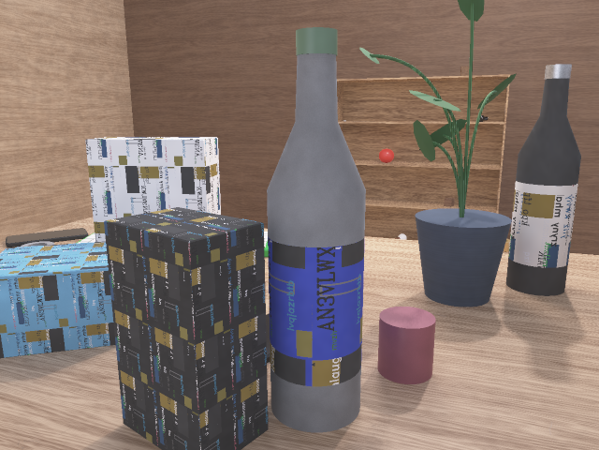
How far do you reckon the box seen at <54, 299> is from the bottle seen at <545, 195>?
Somewhere around 59.6 centimetres.
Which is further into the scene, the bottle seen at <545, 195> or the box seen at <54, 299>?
It would be the bottle.
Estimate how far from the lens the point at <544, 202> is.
Approximately 64.0 centimetres.
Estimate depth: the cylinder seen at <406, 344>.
The cylinder seen at <406, 344> sits about 44.3 centimetres away.
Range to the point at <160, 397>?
It's about 35.3 centimetres away.
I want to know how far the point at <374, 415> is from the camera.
The camera is 40.5 centimetres from the point at <374, 415>.
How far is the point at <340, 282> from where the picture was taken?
36.1 centimetres.
